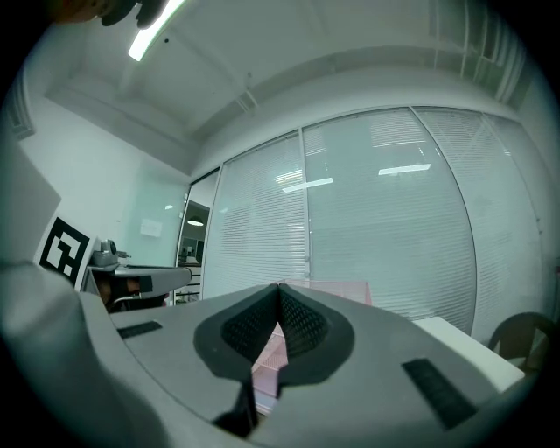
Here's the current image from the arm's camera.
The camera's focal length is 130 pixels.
Where along the depth axis is the spot at pixel <219, 164>, counting from the camera?
[A] 10 feet
[B] 21 feet
[C] 5 feet
C
the spot at pixel <250, 234> further from lens than the spot at pixel <236, 138>
[A] Yes
[B] No
B
Distance of the spot at pixel <168, 208> from camera < 3 feet?
[A] No
[B] Yes
A
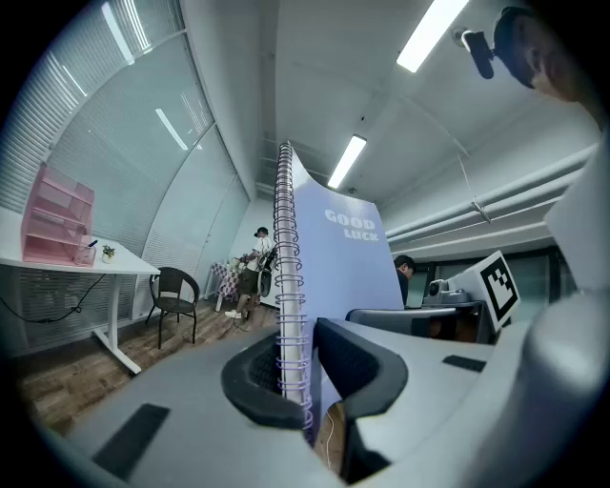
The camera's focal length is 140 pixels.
Where along the depth axis is the spot at pixel <399, 188>, counting from the camera?
[A] 8 feet
[B] 14 feet
A
the spot at pixel <436, 193> further from lens than the spot at pixel <409, 172>
[A] No
[B] Yes
A
Distance of the spot at pixel <214, 252> from camera < 5.2 feet?
[A] No
[B] Yes
A
